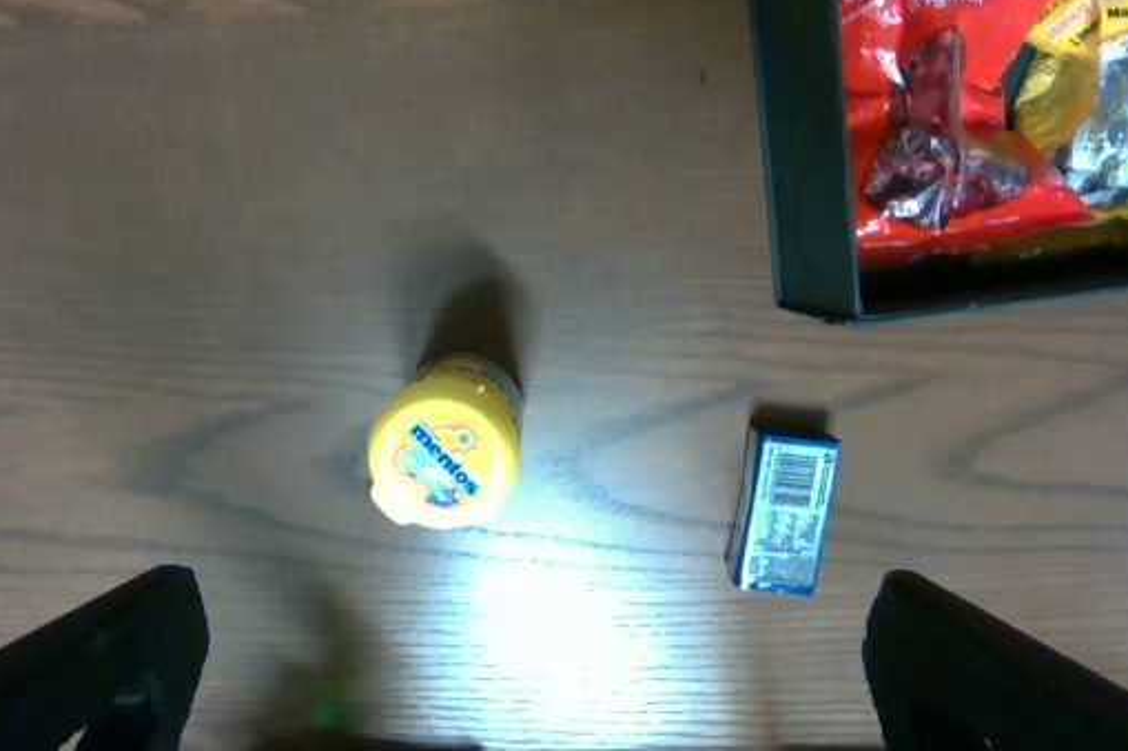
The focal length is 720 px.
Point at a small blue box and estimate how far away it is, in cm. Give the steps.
Position in the image: (792, 464)
Endpoints: (768, 591), (796, 436)
Size in the image = sqrt((796 - 768)**2 + (591 - 436)**2) = 158 px
Real size ~ 7.6 cm
Depth = focal length * real size / size in the image = 720 * 7.6 / 158 = 34.6 cm
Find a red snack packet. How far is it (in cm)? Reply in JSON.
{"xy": [962, 189], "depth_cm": 28.3}
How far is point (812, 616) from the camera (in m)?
0.37
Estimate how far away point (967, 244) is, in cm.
29.6
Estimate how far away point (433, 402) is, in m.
0.26
